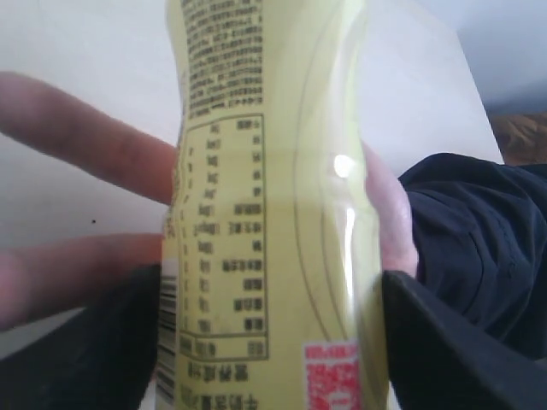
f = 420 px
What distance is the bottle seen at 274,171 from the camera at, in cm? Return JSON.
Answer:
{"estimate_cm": 8.2}
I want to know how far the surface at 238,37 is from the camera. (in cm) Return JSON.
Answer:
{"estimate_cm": 9.0}
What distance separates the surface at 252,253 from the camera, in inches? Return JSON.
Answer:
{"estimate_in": 3.1}
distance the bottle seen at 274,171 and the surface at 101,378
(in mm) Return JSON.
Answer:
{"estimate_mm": 50}
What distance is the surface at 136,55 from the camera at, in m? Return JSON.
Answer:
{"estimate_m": 0.228}
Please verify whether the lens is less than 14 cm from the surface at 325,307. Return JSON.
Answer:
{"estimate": true}
